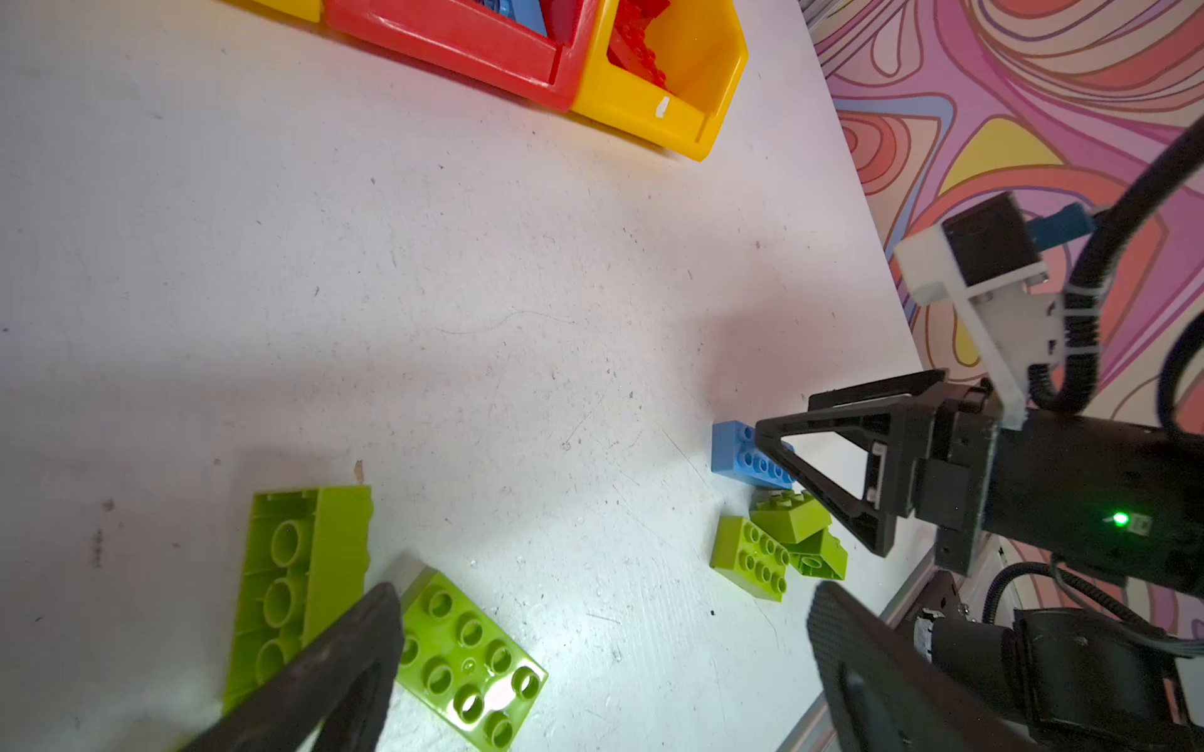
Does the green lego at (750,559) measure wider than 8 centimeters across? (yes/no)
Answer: No.
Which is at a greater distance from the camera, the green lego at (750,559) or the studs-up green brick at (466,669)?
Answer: green lego
